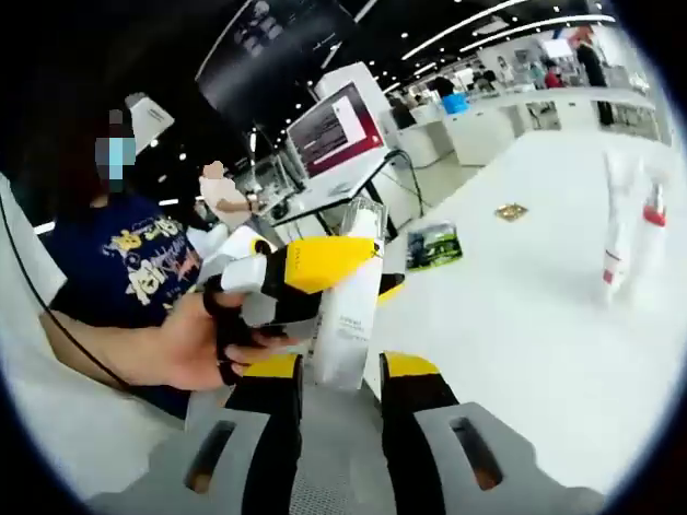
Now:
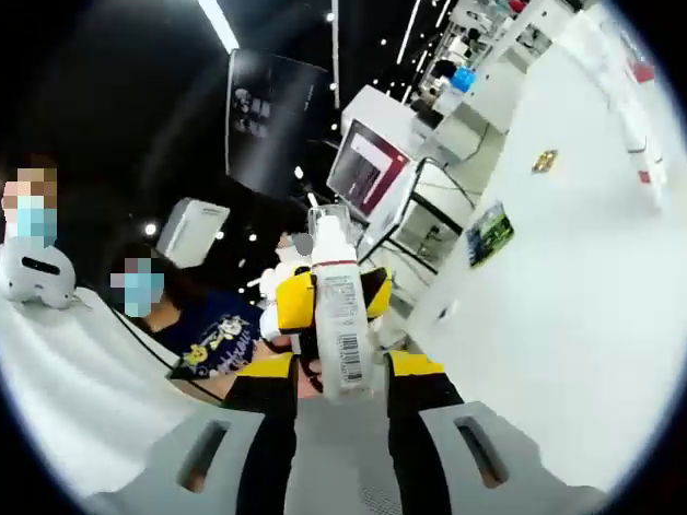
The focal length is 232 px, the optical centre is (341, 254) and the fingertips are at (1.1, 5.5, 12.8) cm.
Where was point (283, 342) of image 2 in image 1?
[236, 300]
